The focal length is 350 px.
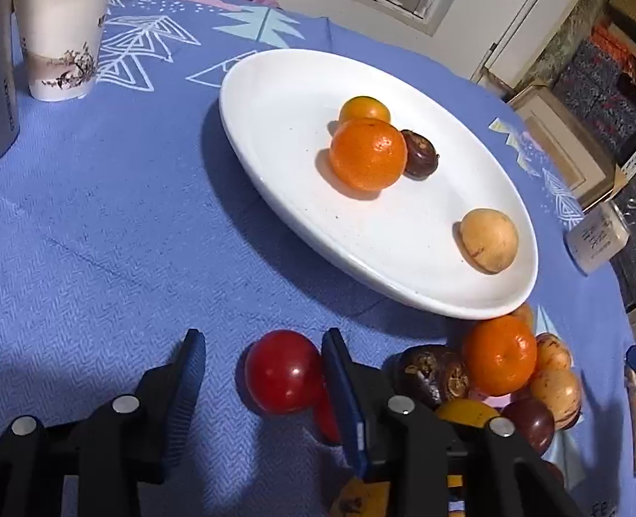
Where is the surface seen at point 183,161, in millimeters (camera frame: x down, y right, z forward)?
(-55, -75, 181)

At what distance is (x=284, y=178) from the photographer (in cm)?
19.3

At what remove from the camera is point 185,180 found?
174 mm

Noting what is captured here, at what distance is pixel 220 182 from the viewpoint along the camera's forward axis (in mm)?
183

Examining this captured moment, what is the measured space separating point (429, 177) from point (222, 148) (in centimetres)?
16.4

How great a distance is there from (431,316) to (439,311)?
0.159ft

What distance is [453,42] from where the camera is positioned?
1185 mm

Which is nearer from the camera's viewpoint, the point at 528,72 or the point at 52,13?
the point at 52,13

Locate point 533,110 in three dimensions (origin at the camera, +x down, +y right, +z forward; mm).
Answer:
(-623, 972, 1213)

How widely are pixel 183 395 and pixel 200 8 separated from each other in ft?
1.356

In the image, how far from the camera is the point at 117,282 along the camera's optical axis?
129mm

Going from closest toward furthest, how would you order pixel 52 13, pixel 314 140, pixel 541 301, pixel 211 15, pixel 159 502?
pixel 159 502, pixel 52 13, pixel 314 140, pixel 541 301, pixel 211 15

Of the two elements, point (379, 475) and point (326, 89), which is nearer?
point (379, 475)

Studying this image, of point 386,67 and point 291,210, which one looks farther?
point 386,67

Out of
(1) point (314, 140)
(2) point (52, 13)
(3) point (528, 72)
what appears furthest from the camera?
(3) point (528, 72)

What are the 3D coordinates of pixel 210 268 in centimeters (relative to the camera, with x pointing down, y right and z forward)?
(0.4, -4.9, 15.3)

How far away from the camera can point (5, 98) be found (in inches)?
4.45

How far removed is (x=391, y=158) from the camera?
0.635 ft

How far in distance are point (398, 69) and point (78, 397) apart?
19.71 inches

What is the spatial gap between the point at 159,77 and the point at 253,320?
201 mm

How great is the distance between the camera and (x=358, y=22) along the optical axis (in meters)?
1.107

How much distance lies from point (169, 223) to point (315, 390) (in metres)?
0.103

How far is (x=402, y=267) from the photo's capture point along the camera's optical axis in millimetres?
195
